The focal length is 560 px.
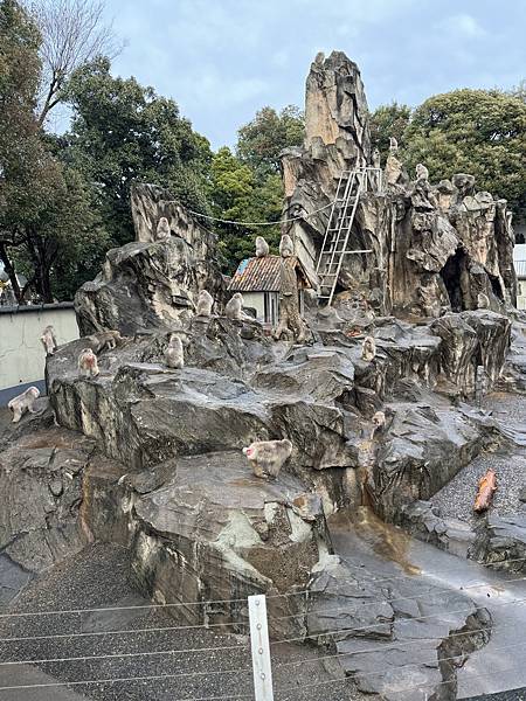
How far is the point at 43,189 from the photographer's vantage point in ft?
55.7

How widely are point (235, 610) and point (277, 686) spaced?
1.16m

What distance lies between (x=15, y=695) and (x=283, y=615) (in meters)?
3.25

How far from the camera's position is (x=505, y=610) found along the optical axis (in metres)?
7.45

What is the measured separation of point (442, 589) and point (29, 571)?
635 cm

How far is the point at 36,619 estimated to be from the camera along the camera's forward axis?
7809mm

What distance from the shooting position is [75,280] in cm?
2366

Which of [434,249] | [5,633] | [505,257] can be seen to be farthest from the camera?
[505,257]

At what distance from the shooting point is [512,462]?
12312 millimetres

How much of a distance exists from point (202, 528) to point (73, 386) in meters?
4.88

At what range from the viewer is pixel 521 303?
36.4 m

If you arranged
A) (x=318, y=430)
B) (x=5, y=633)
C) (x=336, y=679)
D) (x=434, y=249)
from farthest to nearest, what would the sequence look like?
(x=434, y=249) > (x=318, y=430) > (x=5, y=633) > (x=336, y=679)

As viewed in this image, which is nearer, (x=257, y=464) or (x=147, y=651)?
(x=147, y=651)

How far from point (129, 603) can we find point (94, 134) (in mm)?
19424

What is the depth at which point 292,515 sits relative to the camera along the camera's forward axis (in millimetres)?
7746

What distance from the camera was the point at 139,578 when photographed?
8.05 meters

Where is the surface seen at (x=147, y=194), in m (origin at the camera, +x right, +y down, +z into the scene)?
(-3.45, -4.67, 16.67)

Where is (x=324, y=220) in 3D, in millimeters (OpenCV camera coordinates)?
(2484, -5276, 22531)

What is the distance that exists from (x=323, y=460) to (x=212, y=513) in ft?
9.89

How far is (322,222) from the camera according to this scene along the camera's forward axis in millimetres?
22406

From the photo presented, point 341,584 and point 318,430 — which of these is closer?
point 341,584

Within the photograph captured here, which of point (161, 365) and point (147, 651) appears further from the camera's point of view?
point (161, 365)

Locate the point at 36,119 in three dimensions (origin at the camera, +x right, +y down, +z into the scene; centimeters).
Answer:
(-745, -760, 1833)
